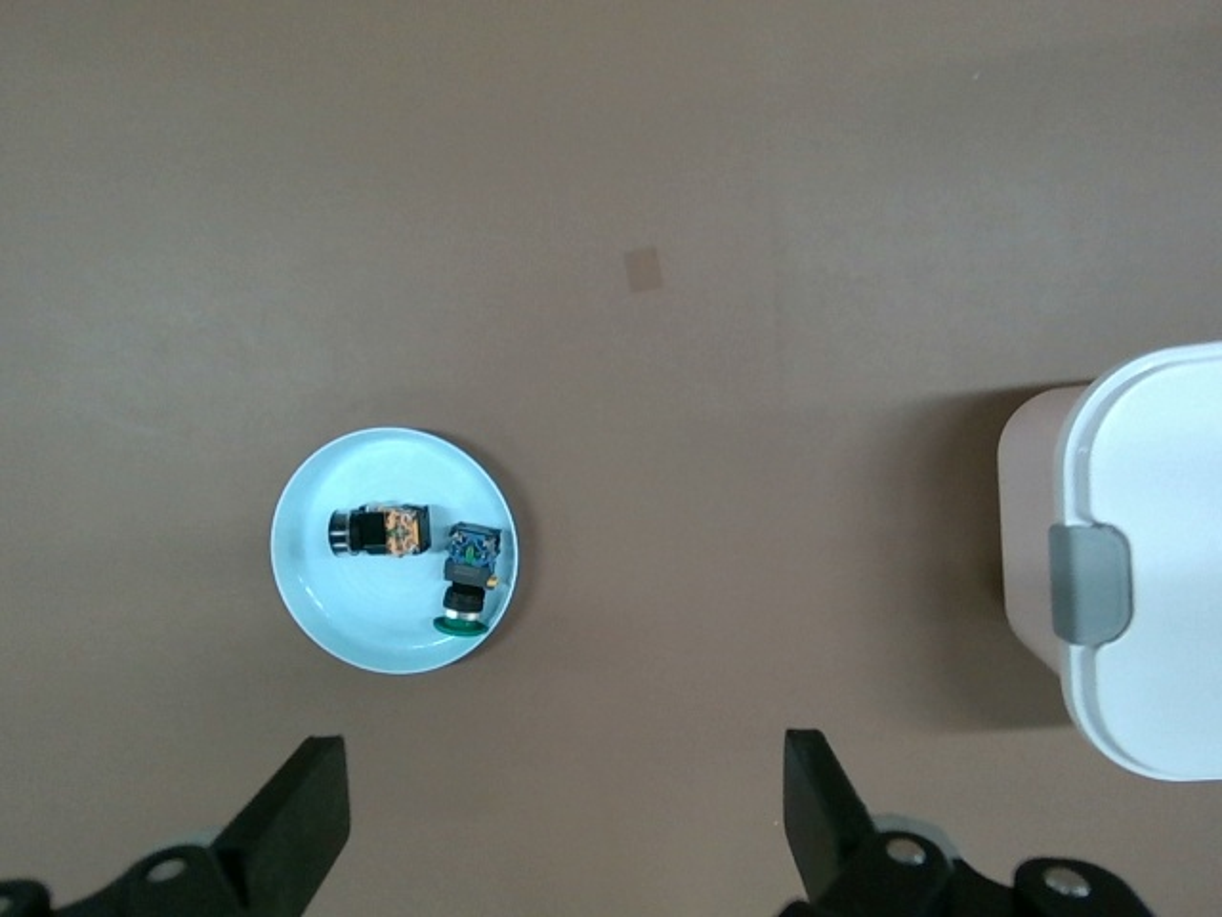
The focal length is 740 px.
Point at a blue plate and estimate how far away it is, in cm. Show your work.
Location: (363, 606)
Opposite edges: (394, 428), (394, 673)
Apparent span = 673 - 428 = 245 px
Actual span ≈ 18.3 cm
Depth = focal length * actual span / apparent span = 740 * 18.3 / 245 = 55.3 cm
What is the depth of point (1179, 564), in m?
0.384
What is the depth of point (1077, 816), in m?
0.555
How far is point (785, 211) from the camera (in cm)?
51.7
